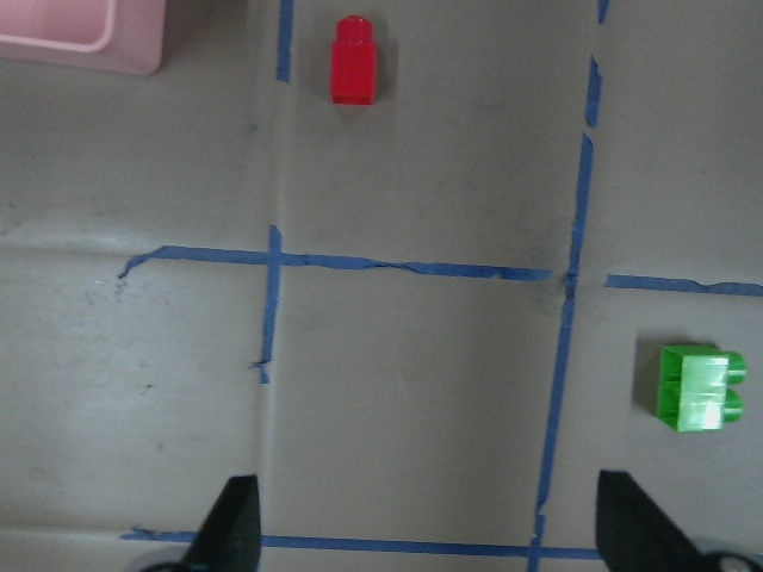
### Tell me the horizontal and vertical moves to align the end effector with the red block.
34mm to the left; 197mm up.

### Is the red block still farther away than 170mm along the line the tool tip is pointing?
Yes.

